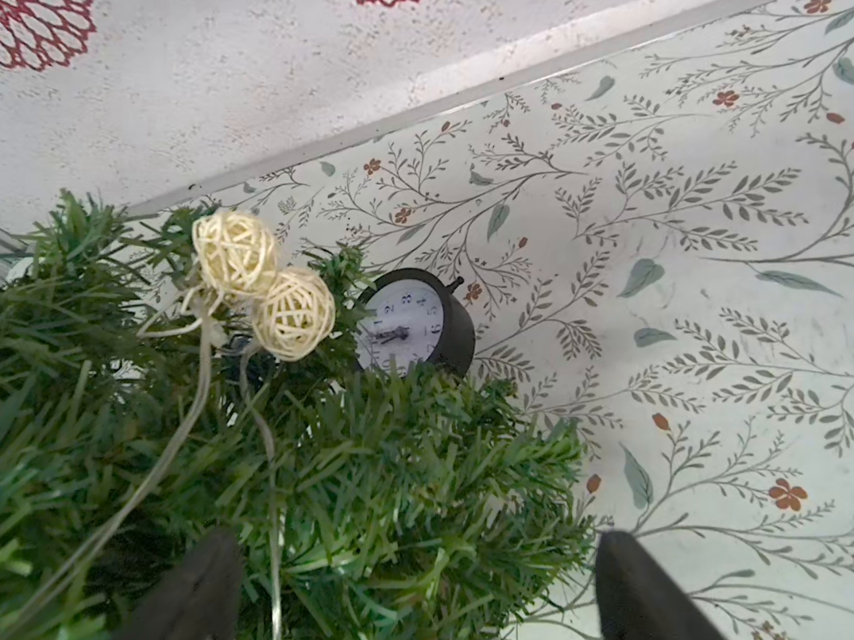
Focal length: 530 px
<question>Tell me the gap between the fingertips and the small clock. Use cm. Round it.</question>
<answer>28</answer>
